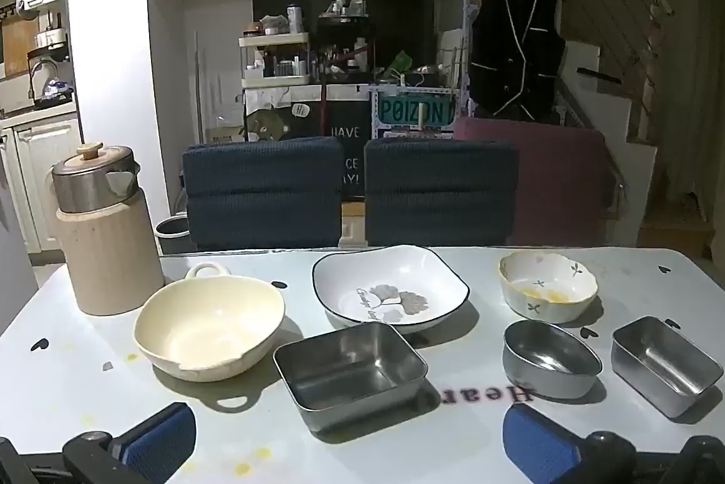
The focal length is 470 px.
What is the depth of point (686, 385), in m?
0.473
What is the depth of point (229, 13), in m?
2.160
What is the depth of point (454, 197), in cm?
112.1
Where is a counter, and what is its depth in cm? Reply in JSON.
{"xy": [39, 393], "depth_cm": 47.4}
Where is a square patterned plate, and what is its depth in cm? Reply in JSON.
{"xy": [392, 290], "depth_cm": 67.7}
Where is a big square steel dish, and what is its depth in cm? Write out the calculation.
Location: (349, 374)
Edges: (291, 394), (412, 349)
Apparent size = sqrt((412 - 291)^2 + (394 - 349)^2) = 129 px
Real size ≈ 13.8 cm
Depth = focal length * real size / apparent size = 470 * 13.8 / 129 = 50.3 cm
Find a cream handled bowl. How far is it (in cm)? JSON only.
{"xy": [209, 327], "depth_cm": 59.9}
